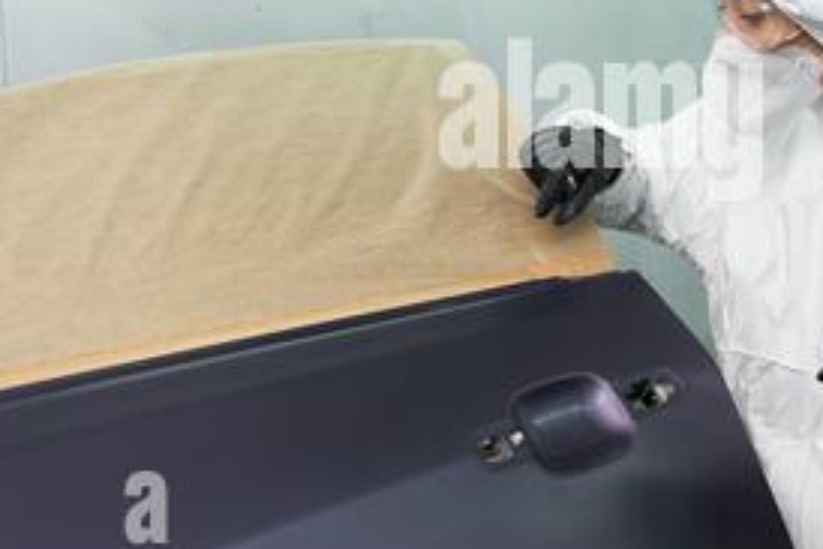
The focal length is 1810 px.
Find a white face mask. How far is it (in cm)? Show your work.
Pixel: (758, 85)
Edge pixels: (704, 85), (821, 85)
Apparent size = 821 - 704 = 117 px
True size ≈ 11.7 cm
Depth = focal length × true size / apparent size = 1810 × 11.7 / 117 = 181.0 cm
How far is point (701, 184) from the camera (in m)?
1.826
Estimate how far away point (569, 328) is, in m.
1.456
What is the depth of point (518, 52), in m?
2.233
